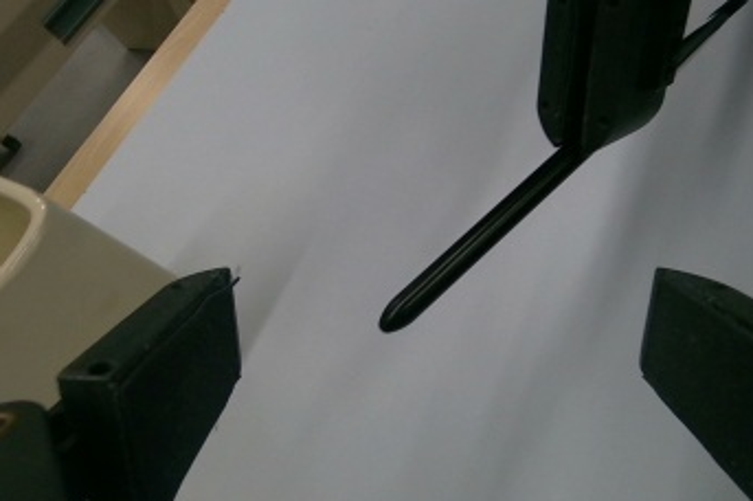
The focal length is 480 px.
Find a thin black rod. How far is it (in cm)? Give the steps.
Location: (481, 236)
Edge pixels: (382, 329), (576, 148)
Size in pixels = √((576 - 382)² + (329 - 148)²) = 265 px
Real size ≈ 7.0 cm
Distance = focal length × real size / size in pixels = 480 × 7.0 / 265 = 12.7 cm
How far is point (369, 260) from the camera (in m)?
0.243
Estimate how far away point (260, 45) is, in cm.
37.8
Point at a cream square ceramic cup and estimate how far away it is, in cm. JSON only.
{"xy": [36, 282], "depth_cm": 16.6}
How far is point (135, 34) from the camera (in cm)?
171.8
